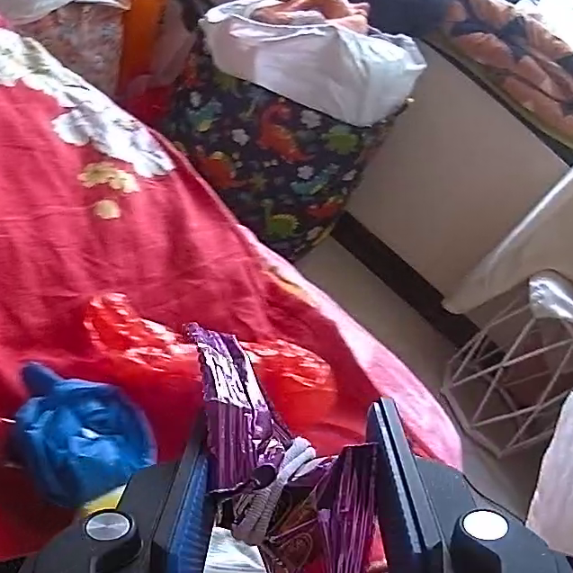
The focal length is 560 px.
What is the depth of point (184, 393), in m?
0.271
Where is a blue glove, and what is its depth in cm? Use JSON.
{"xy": [82, 435], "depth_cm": 21.6}
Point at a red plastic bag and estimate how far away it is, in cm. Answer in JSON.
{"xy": [152, 354], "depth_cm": 26.8}
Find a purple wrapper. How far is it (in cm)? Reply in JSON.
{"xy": [246, 440], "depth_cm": 11.1}
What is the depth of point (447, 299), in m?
1.487
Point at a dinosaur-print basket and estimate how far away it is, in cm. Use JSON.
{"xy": [282, 164], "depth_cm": 119.1}
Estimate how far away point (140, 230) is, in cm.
36.0
